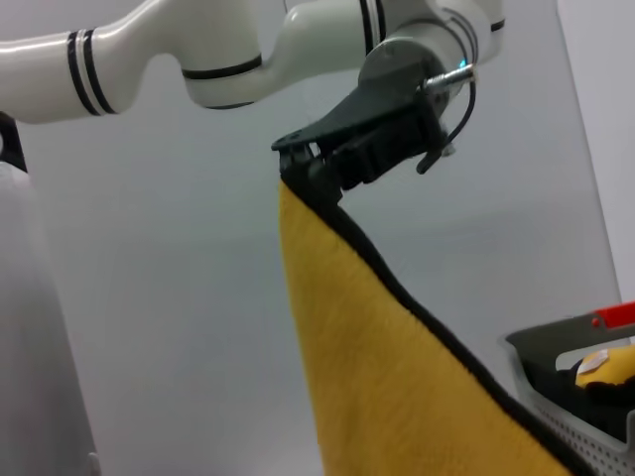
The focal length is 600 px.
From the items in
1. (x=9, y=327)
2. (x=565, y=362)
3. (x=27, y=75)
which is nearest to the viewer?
(x=27, y=75)

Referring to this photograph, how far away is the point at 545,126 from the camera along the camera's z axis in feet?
2.936

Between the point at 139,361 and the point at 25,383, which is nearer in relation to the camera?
the point at 139,361

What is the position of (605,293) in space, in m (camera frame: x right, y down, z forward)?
(0.418, 0.079, 0.899)

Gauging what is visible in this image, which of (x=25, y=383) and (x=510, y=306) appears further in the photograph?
(x=25, y=383)

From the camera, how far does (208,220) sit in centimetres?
86.3

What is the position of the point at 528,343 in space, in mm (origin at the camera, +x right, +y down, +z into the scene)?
(224, 114, 662)

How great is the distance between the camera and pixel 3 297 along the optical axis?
2624 mm

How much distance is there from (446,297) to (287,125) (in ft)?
1.125

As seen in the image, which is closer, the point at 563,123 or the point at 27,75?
the point at 27,75

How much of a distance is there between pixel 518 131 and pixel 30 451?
2502 millimetres

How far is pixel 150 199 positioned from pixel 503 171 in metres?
0.515

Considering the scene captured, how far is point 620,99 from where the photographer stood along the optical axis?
2.673 ft

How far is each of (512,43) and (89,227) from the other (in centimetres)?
66.6

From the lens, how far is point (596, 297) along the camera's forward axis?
899 mm

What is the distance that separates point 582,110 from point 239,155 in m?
0.510

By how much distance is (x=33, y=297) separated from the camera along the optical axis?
285.9cm

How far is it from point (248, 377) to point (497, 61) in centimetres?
58.7

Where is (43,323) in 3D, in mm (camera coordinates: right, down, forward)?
(-1341, 402, 2899)

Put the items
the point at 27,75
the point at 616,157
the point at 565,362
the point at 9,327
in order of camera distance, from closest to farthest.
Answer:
the point at 27,75 → the point at 565,362 → the point at 616,157 → the point at 9,327

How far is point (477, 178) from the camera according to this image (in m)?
0.888

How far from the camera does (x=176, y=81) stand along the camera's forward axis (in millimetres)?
857

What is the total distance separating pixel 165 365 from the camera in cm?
86.1
